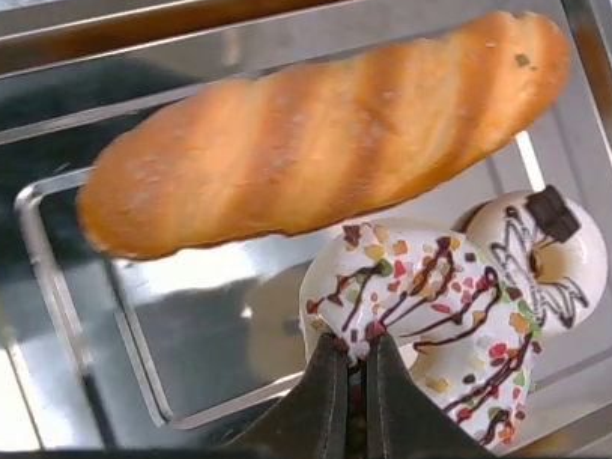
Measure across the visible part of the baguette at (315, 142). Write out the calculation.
Physical size ≈ 20.9 cm
Edge pixels: (78, 203), (565, 80)
Apparent size = sqrt((565 - 78)^2 + (203 - 80)^2) = 502 px
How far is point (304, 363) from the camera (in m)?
0.252
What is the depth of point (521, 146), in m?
0.286
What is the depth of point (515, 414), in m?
0.145
